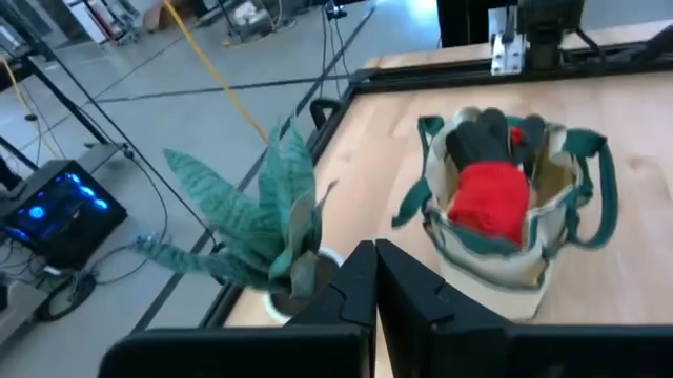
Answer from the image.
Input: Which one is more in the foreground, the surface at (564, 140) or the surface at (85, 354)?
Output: the surface at (564, 140)
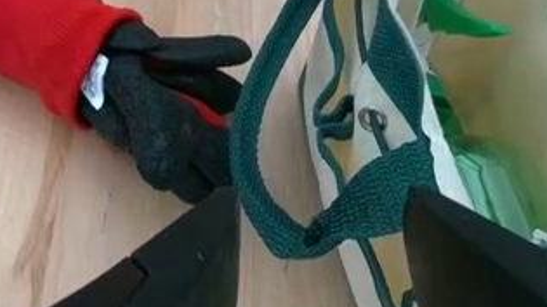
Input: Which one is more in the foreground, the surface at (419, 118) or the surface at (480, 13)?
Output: the surface at (419, 118)
